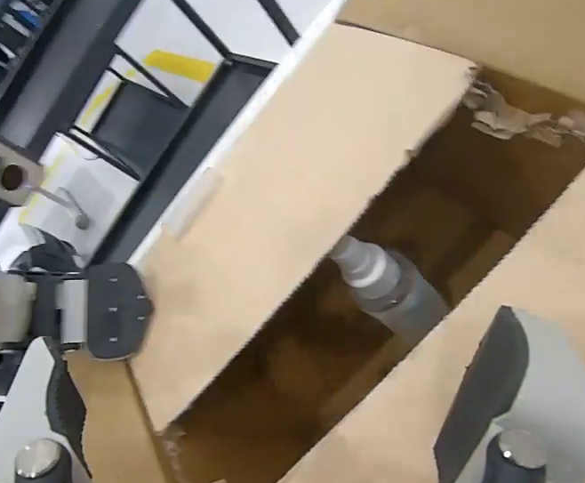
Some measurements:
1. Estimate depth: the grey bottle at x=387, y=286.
Approx. 223 millimeters.
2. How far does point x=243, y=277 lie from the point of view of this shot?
Approx. 225 millimeters.
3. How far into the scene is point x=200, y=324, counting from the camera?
Approx. 231 millimeters.
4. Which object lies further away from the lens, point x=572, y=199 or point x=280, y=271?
Point x=280, y=271.
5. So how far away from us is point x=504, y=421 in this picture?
Approx. 74 millimeters.
